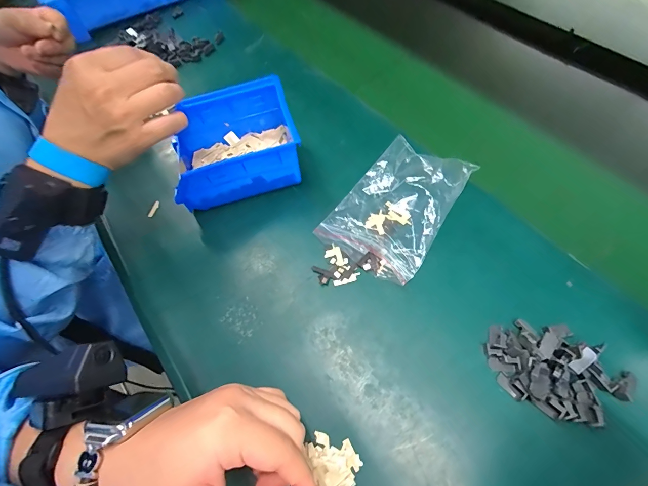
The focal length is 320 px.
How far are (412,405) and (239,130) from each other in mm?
348

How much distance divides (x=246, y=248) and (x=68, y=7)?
0.501 meters

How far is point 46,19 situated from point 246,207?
286 mm

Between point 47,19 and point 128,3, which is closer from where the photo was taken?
point 47,19

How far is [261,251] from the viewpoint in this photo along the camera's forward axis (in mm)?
344

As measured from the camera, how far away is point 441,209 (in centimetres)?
31.8

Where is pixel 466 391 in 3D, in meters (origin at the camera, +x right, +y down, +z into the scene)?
(0.114, 0.118, 0.260)

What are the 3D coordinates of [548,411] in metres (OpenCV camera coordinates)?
(0.172, 0.129, 0.249)

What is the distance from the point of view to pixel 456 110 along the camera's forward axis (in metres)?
1.120

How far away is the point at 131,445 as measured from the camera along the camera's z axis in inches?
7.26

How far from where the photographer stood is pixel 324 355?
282 mm

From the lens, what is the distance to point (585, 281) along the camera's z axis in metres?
0.292

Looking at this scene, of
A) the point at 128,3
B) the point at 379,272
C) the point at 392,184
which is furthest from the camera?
the point at 128,3

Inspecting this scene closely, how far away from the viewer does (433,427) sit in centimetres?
25.0

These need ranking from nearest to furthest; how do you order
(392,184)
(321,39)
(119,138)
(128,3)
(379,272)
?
(119,138)
(379,272)
(392,184)
(128,3)
(321,39)

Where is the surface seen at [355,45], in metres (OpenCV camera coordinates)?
(0.086, -0.535, 0.879)

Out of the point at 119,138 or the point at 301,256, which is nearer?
the point at 119,138

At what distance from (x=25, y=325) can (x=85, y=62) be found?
0.226 meters

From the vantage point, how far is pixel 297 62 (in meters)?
0.509

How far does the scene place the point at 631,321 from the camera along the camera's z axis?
27.2 cm

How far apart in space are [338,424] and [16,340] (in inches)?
11.19

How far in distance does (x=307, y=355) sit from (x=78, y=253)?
0.228 meters

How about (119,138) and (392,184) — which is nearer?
(119,138)
